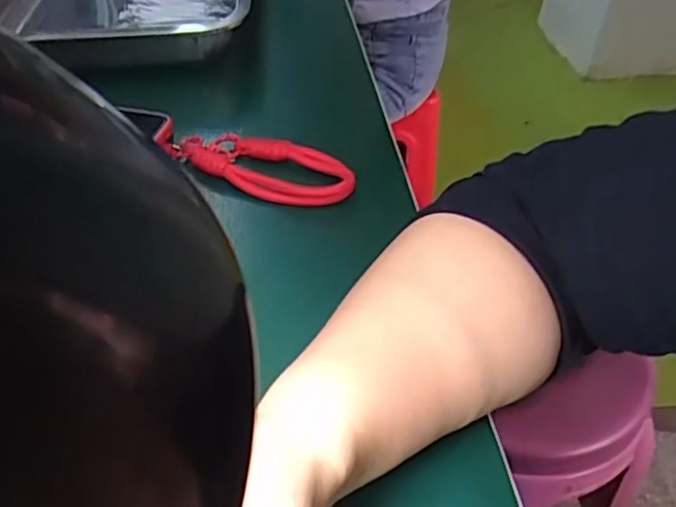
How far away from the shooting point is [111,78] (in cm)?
54.6

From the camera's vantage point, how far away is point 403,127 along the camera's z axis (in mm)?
1208

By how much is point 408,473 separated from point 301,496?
94 millimetres

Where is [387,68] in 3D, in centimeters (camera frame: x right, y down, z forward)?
(6.7, -27.8, 106.3)

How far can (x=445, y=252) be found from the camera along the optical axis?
0.909 feet

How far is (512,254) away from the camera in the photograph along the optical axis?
11.04 inches

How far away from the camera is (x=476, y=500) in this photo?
10.09 inches

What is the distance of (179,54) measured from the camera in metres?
0.53

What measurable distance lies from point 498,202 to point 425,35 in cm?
82.5

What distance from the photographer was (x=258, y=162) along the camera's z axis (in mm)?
444

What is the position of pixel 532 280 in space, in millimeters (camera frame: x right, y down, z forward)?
(77, 13, 280)

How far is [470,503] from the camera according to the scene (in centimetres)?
25.6

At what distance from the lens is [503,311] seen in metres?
0.27

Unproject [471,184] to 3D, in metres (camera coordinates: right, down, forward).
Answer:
(0.061, -0.030, 0.326)

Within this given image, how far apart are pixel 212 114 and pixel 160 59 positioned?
0.08 metres
